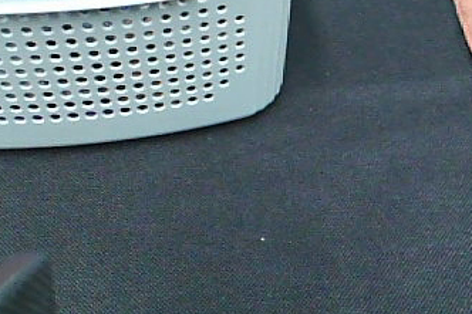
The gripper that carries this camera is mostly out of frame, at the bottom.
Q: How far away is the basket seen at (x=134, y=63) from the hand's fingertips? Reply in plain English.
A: The gap from the gripper tips to the basket seen at (x=134, y=63) is around 30.4 cm.
